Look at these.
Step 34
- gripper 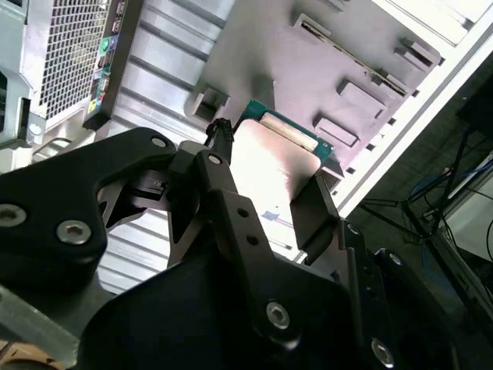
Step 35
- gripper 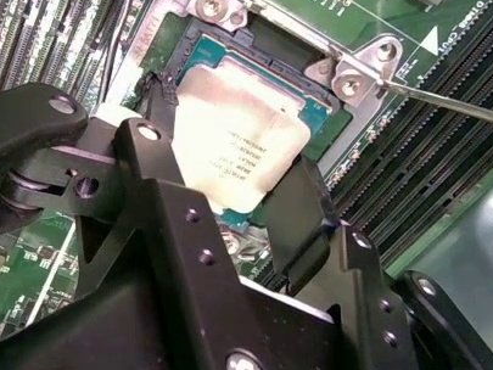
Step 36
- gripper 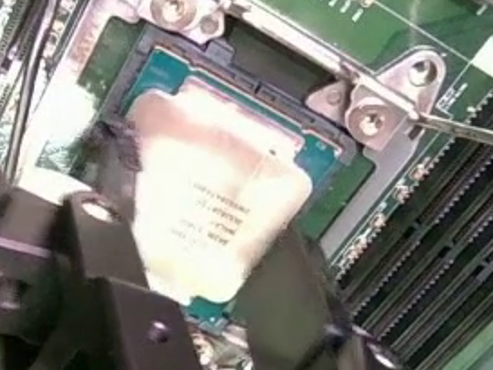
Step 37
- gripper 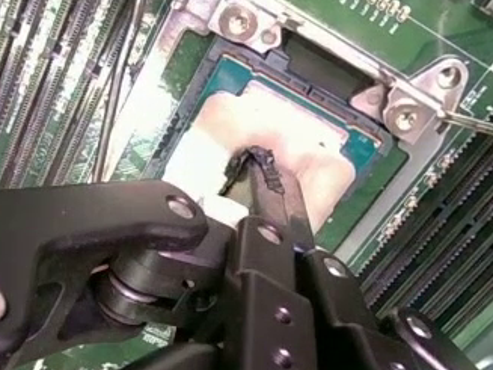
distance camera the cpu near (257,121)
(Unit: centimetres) Roughly 14.8cm
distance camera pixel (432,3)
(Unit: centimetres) Roughly 14.3cm
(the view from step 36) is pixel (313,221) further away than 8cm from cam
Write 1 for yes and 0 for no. 1
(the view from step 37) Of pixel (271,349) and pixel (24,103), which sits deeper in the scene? Pixel (24,103)
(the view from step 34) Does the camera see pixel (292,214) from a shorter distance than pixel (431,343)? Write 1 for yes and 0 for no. 0
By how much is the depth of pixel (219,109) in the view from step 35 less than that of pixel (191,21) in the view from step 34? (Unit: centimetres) 18.6cm
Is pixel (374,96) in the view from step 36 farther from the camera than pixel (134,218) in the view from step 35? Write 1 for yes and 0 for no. 1
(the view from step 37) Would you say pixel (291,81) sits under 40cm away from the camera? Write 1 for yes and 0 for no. 1
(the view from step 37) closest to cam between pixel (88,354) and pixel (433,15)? Pixel (433,15)
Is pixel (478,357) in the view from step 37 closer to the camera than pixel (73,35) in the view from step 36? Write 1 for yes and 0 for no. 0
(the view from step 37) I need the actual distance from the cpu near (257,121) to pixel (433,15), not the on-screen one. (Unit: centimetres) Roughly 4.7cm
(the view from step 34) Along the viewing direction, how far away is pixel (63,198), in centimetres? Roughly 7.0cm
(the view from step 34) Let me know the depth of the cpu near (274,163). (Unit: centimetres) Roughly 14.8cm
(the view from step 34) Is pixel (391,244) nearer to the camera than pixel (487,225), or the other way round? Pixel (487,225)
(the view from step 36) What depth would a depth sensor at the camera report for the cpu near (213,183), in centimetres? Roughly 15.6cm
